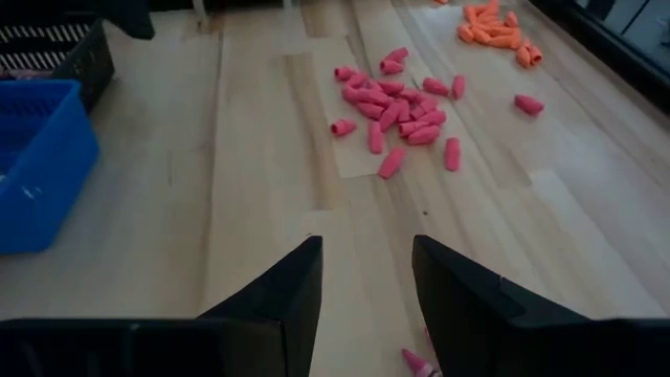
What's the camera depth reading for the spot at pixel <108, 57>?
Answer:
The distance from the camera to the spot at pixel <108, 57> comes out to 0.314 m.
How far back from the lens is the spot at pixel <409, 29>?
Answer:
Along the camera's viewing axis, the spot at pixel <409, 29> is 0.390 m out.
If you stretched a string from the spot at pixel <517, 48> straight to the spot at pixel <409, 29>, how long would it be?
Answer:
The distance separating the spot at pixel <517, 48> and the spot at pixel <409, 29> is roughly 0.118 m.
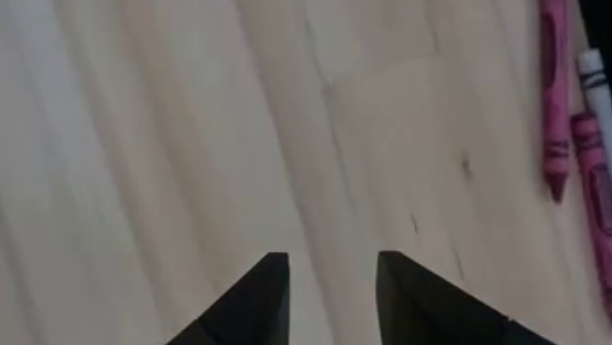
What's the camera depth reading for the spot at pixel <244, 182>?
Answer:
The distance from the camera to the spot at pixel <244, 182> comes out to 0.190 m.
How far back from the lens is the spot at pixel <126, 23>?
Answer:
Along the camera's viewing axis, the spot at pixel <126, 23> is 0.181 m out.
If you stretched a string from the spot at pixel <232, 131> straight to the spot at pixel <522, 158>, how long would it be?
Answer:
The distance separating the spot at pixel <232, 131> and the spot at pixel <522, 158> is roughly 0.111 m.
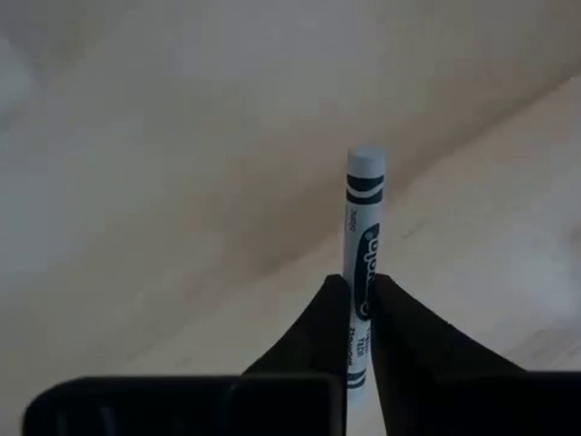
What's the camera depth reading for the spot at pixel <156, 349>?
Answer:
The distance from the camera to the spot at pixel <156, 349> comes out to 0.149 m.
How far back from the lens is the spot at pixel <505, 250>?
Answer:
Along the camera's viewing axis, the spot at pixel <505, 250> is 0.177 m out.
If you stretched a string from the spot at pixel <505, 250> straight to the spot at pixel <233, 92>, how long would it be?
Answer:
The distance separating the spot at pixel <505, 250> and the spot at pixel <233, 92> is roughly 0.140 m.
